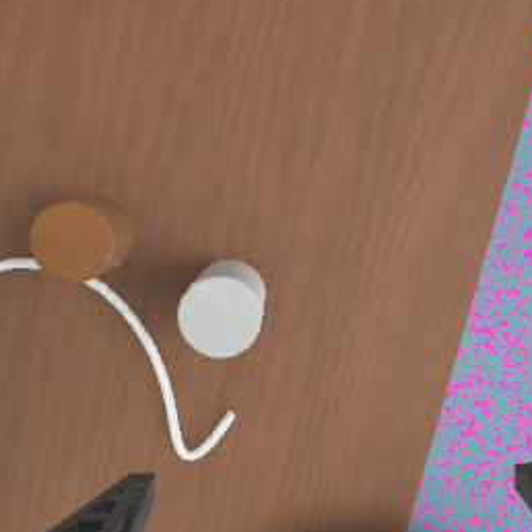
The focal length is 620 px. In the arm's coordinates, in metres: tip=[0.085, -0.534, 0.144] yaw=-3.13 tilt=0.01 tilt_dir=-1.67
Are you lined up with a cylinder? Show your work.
Cylinder: at (223, 310)
Spot straight below the gripper: (314, 357)
Offset right in the image ≈ -0.035 m
Offset up in the image ≈ 0.032 m
Image right, in the arm's axes = (cos(yaw), sin(yaw)) = (cos(-3.13), sin(-3.13)) = (-1.000, -0.012)
Image up, in the arm's axes = (-sin(yaw), cos(yaw)) = (0.012, -1.000)
Move = offset right × image right + offset up × image up = -0.035 × (-1.000, -0.012) + 0.032 × (0.012, -1.000) = (0.035, -0.032) m
Goal = tip + move = (0.085, -0.534) + (0.035, -0.032) = (0.120, -0.566) m
Distance to move = √(0.035² + (-0.032)²) = 0.047 m
Lined up (within 0.02 m)? 0.047 ≥ 0.02, so no
